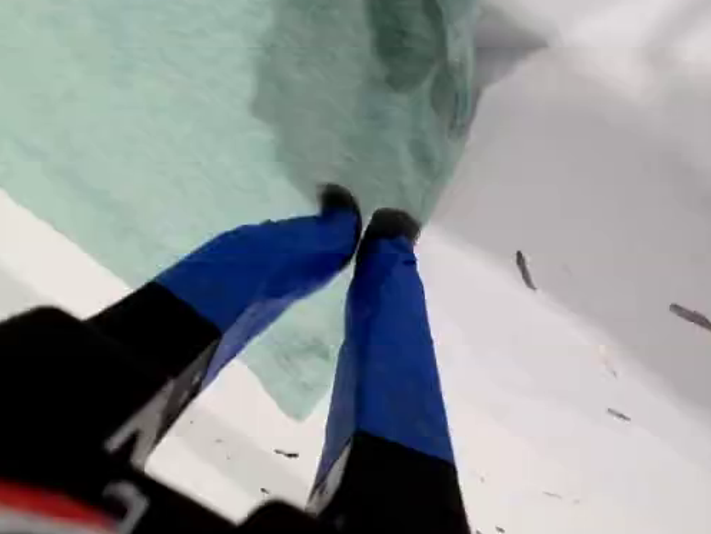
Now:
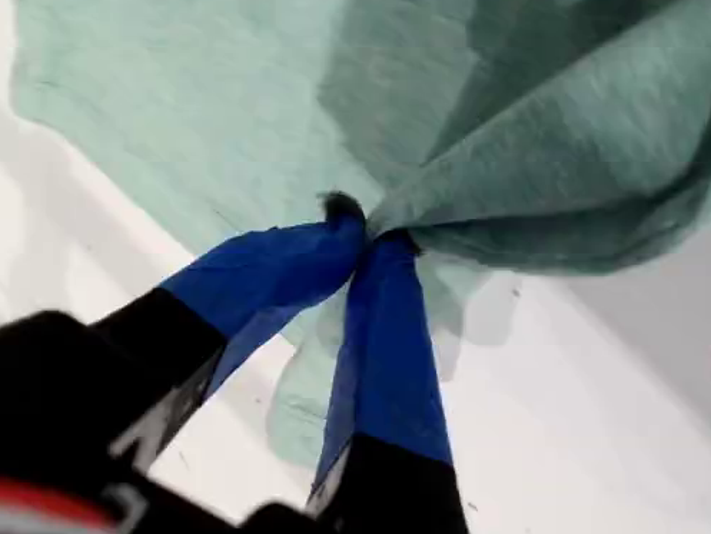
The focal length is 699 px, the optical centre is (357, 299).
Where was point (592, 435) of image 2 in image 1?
[463, 369]
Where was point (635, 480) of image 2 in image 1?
[513, 400]
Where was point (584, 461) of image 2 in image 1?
[466, 397]
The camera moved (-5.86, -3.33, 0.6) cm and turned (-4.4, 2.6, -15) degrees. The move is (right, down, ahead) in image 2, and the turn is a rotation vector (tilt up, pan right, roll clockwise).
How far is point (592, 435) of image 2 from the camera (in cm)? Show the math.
Match in image 1: (463, 369)
Lens distortion: small
Corrected for the turn = (463, 369) rotated by (4.4, -2.6, 15) degrees = (416, 336)
Disparity in x = 416 - 592 = -176 px
Pixels from centre = 416 - 357 = 59 px
Depth = (focal length · move right - pixels from centre · move ahead) / disparity = (699 · (-5.86) - 59 · 0.6) / (-176) = (-4096.14 - 35.4) / (-176) = -4131.54 / (-176) = 23.5 cm
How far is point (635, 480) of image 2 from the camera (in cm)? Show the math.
Match in image 1: (513, 400)
Lens distortion: small
Corrected for the turn = (513, 400) rotated by (4.4, -2.6, 15) degrees = (455, 378)
Disparity in x = 455 - 635 = -180 px
Pixels from centre = 455 - 357 = 98 px
Depth = (focal length · move right - pixels from centre · move ahead) / disparity = (699 · (-5.86) - 98 · 0.6) / (-180) = (-4096.14 - 58.8) / (-180) = -4154.94 / (-180) = 23.1 cm
